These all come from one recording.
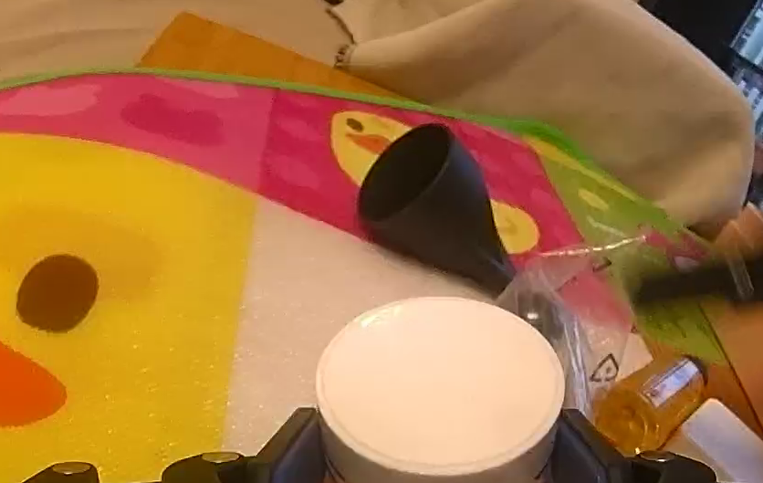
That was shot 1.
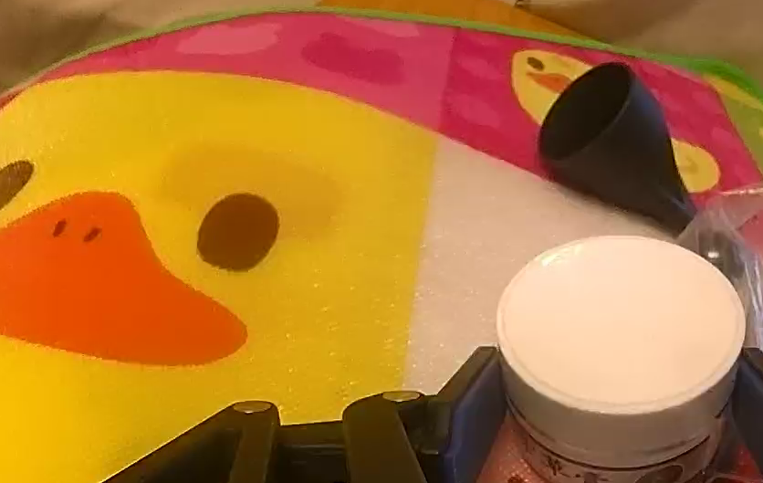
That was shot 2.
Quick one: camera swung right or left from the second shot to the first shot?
right
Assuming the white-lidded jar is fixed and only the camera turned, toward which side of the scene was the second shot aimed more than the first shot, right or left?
left
